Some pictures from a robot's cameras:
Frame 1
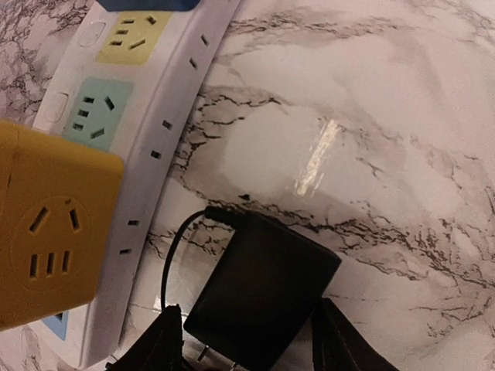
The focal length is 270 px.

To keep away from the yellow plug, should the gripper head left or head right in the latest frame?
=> right
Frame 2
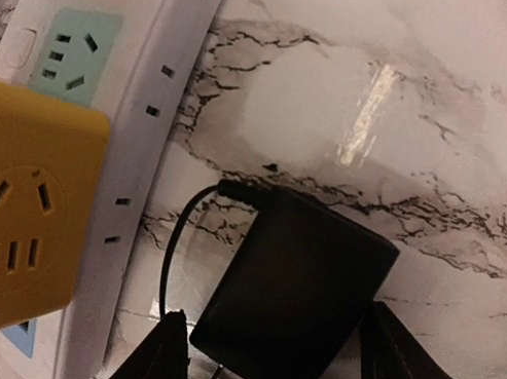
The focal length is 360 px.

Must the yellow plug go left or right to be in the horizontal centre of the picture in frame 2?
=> right
